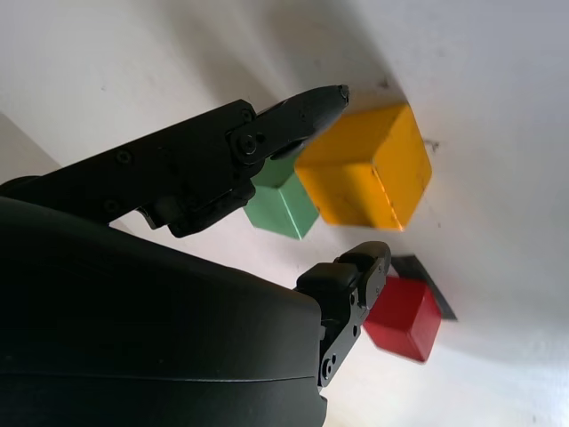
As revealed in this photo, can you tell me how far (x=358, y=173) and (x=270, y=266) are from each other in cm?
28.3

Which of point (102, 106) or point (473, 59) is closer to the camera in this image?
point (473, 59)

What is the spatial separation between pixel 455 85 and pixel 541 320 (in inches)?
7.41

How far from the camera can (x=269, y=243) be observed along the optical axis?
38.2 centimetres

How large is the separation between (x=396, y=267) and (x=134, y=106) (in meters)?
0.277

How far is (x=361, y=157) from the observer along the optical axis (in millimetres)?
163

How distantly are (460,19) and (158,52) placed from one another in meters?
0.203

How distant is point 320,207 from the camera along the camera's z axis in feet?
0.662

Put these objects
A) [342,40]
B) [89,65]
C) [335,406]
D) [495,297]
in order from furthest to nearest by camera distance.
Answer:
[335,406], [89,65], [495,297], [342,40]

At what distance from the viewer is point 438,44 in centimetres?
15.3

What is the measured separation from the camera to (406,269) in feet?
0.926

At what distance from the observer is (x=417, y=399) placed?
0.484m

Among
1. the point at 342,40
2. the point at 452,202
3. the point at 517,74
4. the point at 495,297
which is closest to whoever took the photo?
the point at 517,74

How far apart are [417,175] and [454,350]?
0.754ft

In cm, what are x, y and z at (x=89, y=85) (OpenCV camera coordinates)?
(-20.1, -12.7, 34.3)

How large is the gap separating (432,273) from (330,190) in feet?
0.440

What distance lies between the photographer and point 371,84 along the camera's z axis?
0.602 feet

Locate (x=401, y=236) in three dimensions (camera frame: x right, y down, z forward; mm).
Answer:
(80, 16, 256)

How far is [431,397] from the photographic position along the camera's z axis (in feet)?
1.481

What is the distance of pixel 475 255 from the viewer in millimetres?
232

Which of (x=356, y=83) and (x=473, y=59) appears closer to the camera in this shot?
(x=473, y=59)

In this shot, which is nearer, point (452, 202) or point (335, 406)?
point (452, 202)

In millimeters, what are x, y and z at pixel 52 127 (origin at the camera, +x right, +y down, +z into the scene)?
(-336, -121, 485)
